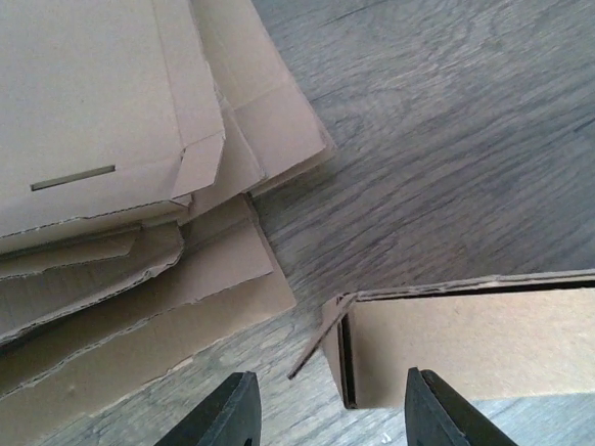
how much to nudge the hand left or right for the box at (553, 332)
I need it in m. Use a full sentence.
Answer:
The off-center distance of the box at (553, 332) from the gripper centerline is 0.061 metres right.
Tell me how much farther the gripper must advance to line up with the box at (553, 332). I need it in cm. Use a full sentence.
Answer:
In the gripper's forward direction, the gap from the tips to the box at (553, 332) measures 1.8 centimetres.
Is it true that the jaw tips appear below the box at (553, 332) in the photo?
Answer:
Yes.
